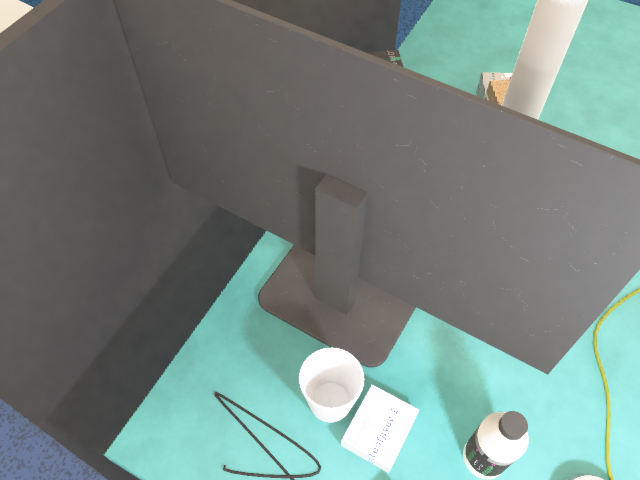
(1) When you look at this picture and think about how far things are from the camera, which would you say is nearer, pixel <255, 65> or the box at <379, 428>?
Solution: pixel <255, 65>
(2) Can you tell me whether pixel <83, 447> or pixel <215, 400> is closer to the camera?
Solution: pixel <215, 400>
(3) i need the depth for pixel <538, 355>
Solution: ~75.2 cm
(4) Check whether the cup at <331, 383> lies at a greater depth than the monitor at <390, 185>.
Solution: yes
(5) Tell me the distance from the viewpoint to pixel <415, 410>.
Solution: ~80.4 cm
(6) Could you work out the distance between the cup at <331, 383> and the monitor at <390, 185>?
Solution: ~33.1 cm
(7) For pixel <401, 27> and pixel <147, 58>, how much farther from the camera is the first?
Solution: ~162.2 cm
